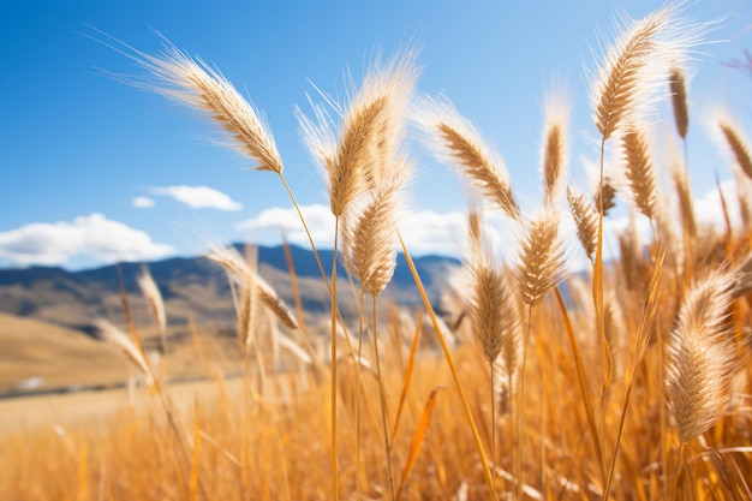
The feathery grass plume near [702, 353] width? Roughly is fine. -> 0.03 metres or so.
What's the physical length of the feathery grass plume near [702, 353]? Roughly is fine. -> Estimated 0.09 metres.
For this image, determine the depth of the feathery grass plume near [702, 353]. Roughly is fine. -> 0.29 metres or so.
